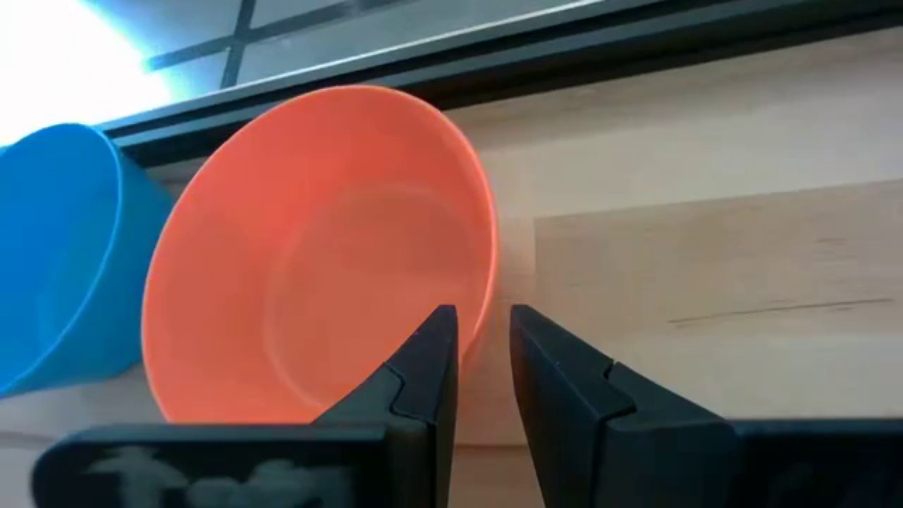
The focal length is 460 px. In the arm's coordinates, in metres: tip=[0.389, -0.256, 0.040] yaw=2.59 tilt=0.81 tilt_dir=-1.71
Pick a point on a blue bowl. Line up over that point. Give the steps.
Blue bowl: at (57, 254)
Going straight down, the gripper lands at: (494, 330)
Offset right in the picture ≈ -0.228 m
Offset up in the picture ≈ 0.055 m
Picture right, in the arm's axes = (cos(yaw), sin(yaw)) = (cos(2.59), sin(2.59)) = (-0.852, 0.524)
Picture up, in the arm's axes = (-sin(yaw), cos(yaw)) = (-0.524, -0.852)
Move = offset right × picture right + offset up × picture up = -0.228 × (-0.852, 0.524) + 0.055 × (-0.524, -0.852) = (0.165, -0.166) m
Goal = tip + move = (0.389, -0.256) + (0.165, -0.166) = (0.554, -0.422) m
Length of the move = √(0.165² + (-0.166)²) = 0.234 m
Lined up before the move (within 0.02 m)? 0.234 ≥ 0.02, so no
